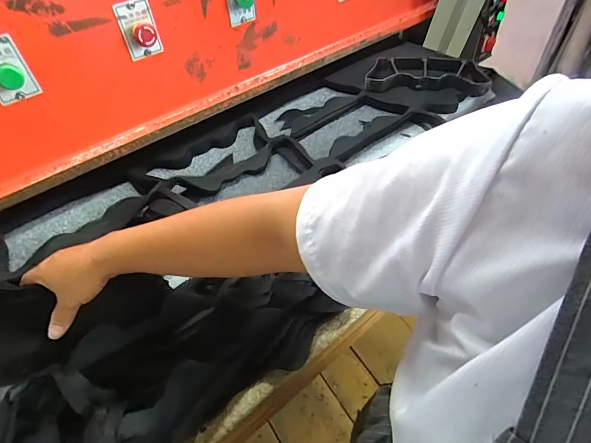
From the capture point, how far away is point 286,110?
91.9 centimetres

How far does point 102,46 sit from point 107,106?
102 millimetres

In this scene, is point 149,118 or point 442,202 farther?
point 149,118

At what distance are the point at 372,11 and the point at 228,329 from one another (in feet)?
3.19

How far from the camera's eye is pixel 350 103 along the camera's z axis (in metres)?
0.91

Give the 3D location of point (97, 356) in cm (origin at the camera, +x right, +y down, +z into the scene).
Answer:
(-26.2, 17.9, 48.9)

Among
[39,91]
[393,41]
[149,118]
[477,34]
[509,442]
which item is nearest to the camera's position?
[509,442]

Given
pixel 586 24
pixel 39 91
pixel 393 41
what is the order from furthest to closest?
pixel 586 24, pixel 393 41, pixel 39 91

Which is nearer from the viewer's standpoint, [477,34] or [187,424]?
[187,424]

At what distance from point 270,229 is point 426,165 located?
0.19 m

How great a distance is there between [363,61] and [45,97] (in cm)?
76.6

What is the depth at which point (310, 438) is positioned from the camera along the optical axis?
1.24 m

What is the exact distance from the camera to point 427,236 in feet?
0.70

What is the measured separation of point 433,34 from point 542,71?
1.46 metres

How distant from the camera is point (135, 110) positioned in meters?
0.71

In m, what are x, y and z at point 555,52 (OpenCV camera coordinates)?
(1.547, -1.006, 2.201)

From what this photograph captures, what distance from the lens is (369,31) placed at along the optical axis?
101.0cm

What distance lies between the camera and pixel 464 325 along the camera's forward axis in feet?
0.68

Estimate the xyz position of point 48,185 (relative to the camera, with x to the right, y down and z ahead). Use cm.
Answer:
(-43.7, -6.3, 65.4)

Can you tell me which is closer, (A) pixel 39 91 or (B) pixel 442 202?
(B) pixel 442 202

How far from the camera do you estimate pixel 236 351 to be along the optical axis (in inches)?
17.80

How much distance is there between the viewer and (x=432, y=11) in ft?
3.76

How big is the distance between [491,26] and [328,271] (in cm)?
148.4
